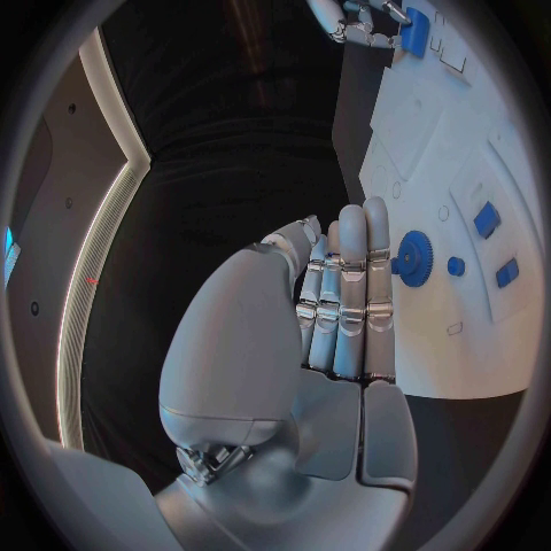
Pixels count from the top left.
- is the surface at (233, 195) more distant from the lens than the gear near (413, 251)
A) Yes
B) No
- A) Yes
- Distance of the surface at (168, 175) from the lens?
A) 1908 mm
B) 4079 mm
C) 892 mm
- C) 892 mm
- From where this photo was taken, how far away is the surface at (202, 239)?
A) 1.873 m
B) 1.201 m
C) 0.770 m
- C) 0.770 m
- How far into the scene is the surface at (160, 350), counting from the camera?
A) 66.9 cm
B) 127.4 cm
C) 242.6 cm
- A) 66.9 cm
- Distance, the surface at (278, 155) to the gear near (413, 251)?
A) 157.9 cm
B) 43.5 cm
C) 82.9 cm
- C) 82.9 cm
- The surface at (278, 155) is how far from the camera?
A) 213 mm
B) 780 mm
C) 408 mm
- B) 780 mm
